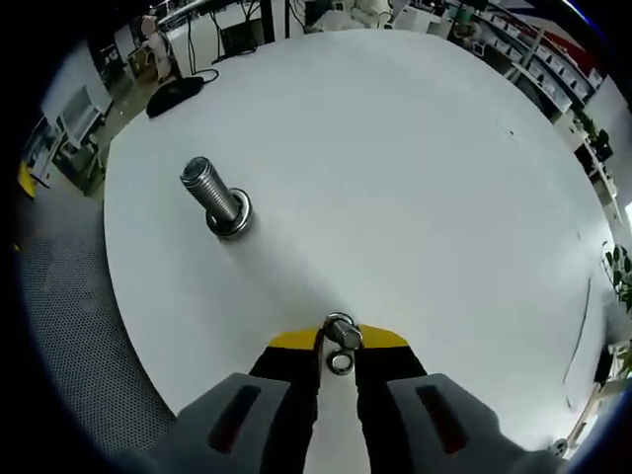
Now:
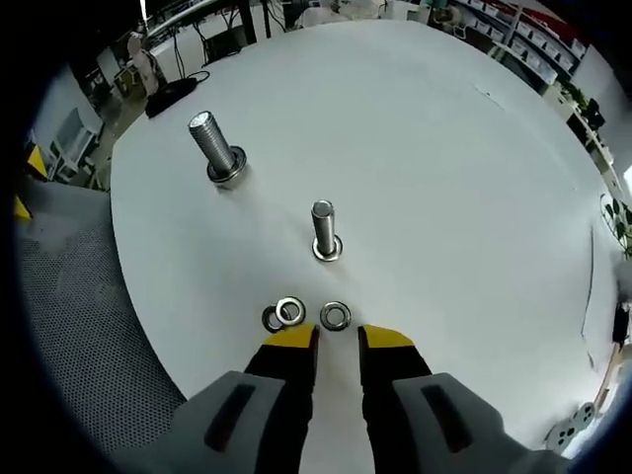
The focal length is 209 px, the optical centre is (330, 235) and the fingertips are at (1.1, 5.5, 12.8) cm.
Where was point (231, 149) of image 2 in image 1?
[233, 193]
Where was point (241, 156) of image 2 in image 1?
[245, 203]
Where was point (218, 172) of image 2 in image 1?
[220, 221]
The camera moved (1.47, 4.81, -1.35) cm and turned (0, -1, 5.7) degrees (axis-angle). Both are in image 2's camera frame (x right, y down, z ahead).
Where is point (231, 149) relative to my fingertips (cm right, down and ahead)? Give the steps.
In image 1: (233, 193)
Lens distortion: too large to triangulate
Estimated depth ≈ 15.3 cm
Right of the camera ≈ -8.5 cm
Down from the camera ≈ -7.4 cm
Offset = (right, down, depth) - fingertips = (-8.5, -7.4, 15.3) - (1.1, 5.5, 12.8) = (-9.6, -12.9, 2.5) cm
Would closing now pinch that exact spot? no
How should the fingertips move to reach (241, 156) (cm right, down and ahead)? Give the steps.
In image 1: (245, 203)
Lens distortion: too large to triangulate
Estimated depth ≈ 15.0 cm
Right of the camera ≈ -7.3 cm
Down from the camera ≈ -6.5 cm
Offset = (right, down, depth) - fingertips = (-7.3, -6.5, 15.0) - (1.1, 5.5, 12.8) = (-8.4, -12.0, 2.2) cm
Would closing now pinch that exact spot? no
